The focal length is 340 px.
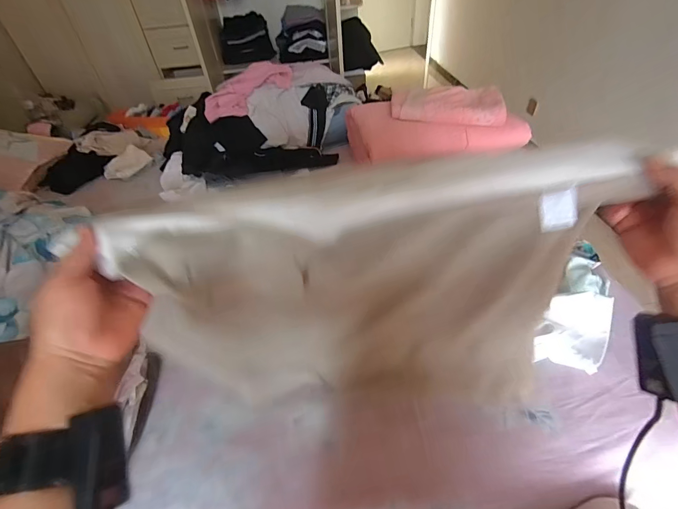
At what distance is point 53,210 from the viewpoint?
108.5 cm

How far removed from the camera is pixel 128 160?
1446 millimetres

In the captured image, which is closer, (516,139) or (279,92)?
(516,139)

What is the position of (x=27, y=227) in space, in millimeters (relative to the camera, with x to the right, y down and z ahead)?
(-903, -77, 984)

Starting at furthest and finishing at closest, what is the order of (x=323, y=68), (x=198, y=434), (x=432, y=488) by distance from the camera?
(x=323, y=68)
(x=198, y=434)
(x=432, y=488)

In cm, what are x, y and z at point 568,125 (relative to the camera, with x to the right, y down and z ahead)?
(114.1, -63.9, 168.7)

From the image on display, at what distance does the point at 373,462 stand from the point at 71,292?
552 mm

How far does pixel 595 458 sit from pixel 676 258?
1.636 feet

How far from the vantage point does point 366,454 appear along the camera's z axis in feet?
2.02

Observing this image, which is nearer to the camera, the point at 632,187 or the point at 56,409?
the point at 56,409

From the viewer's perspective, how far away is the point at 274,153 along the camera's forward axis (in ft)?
4.44

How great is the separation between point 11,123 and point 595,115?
2.82 m

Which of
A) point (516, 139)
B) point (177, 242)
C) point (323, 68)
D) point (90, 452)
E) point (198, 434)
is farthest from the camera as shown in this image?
point (323, 68)

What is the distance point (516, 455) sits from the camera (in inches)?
24.48

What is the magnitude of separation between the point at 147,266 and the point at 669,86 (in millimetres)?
2003

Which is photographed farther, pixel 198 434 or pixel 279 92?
pixel 279 92

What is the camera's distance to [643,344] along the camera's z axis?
11.28 inches

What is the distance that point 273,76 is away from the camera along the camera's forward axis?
4.771 ft

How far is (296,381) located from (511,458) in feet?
1.38

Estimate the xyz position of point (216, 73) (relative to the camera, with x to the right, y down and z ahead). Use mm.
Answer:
(-882, -1297, 2436)

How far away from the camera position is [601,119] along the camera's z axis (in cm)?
157.3

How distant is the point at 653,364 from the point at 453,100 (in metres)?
1.13

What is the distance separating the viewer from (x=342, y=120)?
4.748 ft
